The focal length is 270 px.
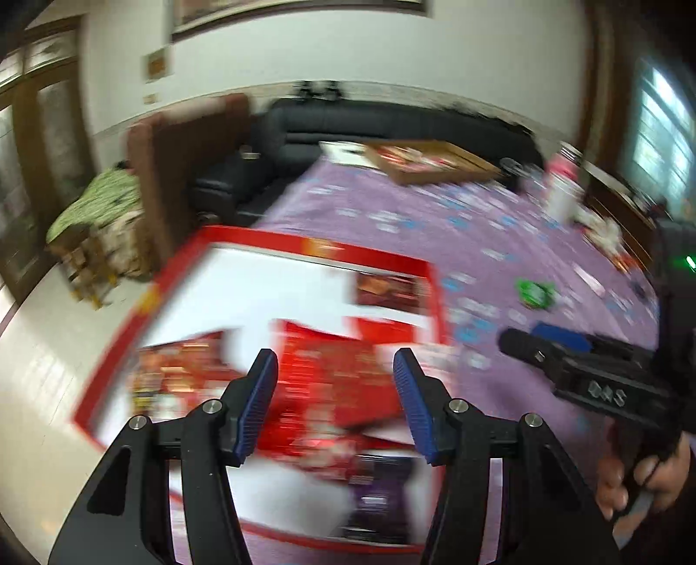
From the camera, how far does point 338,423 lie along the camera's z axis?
128 mm

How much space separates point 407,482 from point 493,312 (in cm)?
20.4

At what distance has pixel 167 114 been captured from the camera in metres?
0.854

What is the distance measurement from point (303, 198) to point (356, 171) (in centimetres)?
19.3

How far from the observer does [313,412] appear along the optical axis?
145 mm

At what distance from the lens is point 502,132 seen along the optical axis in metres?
1.205

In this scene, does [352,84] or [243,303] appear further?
[352,84]

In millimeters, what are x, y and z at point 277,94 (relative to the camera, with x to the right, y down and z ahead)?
(-394, -1306, 1471)

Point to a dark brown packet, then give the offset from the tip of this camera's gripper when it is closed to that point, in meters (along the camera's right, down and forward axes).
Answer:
[387,291], offset (0.052, -0.028, 0.128)

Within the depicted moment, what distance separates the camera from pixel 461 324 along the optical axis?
246mm

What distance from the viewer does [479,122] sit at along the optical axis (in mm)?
1226

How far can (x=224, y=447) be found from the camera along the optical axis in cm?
6.0

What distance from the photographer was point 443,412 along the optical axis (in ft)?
0.236

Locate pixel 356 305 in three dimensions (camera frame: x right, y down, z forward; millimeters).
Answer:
(20, 19, 254)

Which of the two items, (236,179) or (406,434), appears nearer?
(406,434)

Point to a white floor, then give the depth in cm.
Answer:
(279,291), 26.0 cm

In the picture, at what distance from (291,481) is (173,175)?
1.331 metres

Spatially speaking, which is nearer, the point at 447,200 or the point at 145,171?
the point at 447,200

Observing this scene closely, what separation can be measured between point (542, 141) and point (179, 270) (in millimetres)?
2207
